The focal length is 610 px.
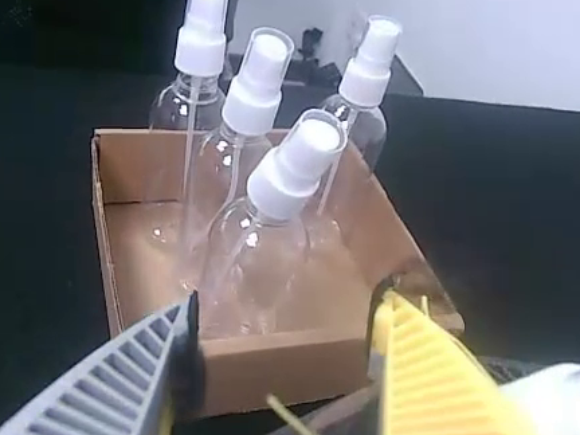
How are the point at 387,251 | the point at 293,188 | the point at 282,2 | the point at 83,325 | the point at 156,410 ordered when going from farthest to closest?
1. the point at 282,2
2. the point at 387,251
3. the point at 83,325
4. the point at 293,188
5. the point at 156,410

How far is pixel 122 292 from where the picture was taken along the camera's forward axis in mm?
326

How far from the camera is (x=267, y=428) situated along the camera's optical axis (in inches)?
11.47

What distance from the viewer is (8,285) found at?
1.025 feet

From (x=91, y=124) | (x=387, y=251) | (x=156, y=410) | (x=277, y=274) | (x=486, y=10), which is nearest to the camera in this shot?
(x=156, y=410)

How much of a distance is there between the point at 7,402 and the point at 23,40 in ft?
1.588

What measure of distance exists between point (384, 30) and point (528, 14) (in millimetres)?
770

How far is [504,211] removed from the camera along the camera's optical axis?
477mm

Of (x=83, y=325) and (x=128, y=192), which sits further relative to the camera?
(x=128, y=192)

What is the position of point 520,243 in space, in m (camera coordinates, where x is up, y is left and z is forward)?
(-0.019, -0.165, 0.452)

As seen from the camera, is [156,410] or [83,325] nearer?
[156,410]

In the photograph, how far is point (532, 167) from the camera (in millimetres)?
539

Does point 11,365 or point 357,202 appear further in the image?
point 357,202

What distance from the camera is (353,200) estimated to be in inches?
14.92

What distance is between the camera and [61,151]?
40.0cm

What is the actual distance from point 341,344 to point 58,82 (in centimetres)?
31.7

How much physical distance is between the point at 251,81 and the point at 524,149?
379mm

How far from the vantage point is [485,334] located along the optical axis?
1.225ft

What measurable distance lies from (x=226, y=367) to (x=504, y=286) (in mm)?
232

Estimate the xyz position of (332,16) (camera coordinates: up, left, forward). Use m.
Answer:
(0.470, -0.099, 1.427)

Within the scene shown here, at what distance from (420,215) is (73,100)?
26.9 cm

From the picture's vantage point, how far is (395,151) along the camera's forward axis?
1.658 feet

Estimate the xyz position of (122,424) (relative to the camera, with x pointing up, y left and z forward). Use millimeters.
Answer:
(-31, 25, 91)
